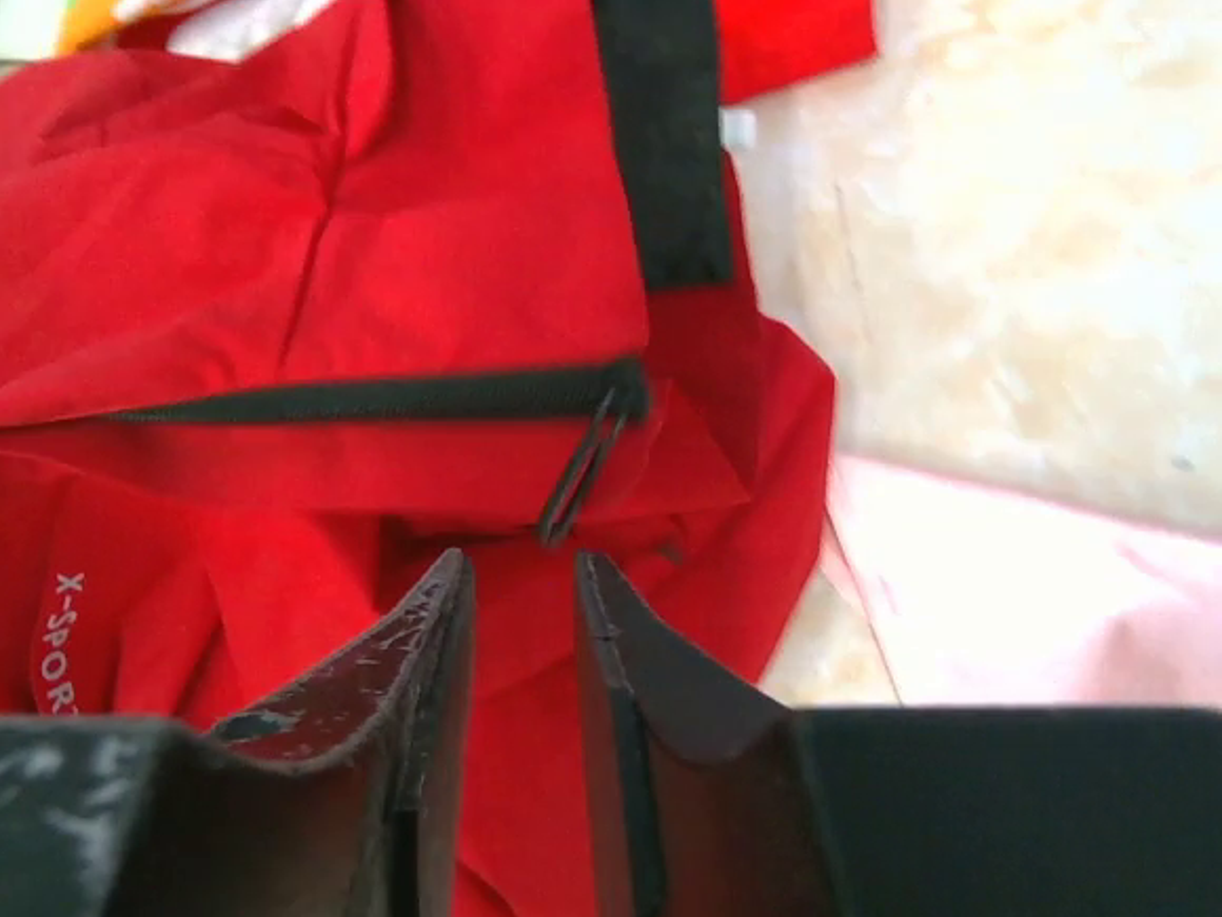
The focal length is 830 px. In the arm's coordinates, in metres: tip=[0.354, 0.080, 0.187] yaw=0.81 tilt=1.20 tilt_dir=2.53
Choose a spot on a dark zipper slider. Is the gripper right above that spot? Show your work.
Dark zipper slider: at (578, 479)
Where the gripper would land: (686, 640)
Error right in the picture ≈ -0.002 m
Error up in the picture ≈ 0.027 m
Picture right, in the arm's axes = (cos(yaw), sin(yaw)) = (cos(0.81), sin(0.81)) = (0.689, 0.724)
Picture up, in the arm's axes = (-sin(yaw), cos(yaw)) = (-0.724, 0.689)
Move = error right × picture right + error up × picture up = -0.002 × (0.689, 0.724) + 0.027 × (-0.724, 0.689) = (-0.021, 0.017) m
Goal = tip + move = (0.354, 0.080) + (-0.021, 0.017) = (0.333, 0.097) m
Length of the move = √((-0.021)² + 0.017²) = 0.027 m
Lined up (within 0.02 m)? 0.027 ≥ 0.02, so no
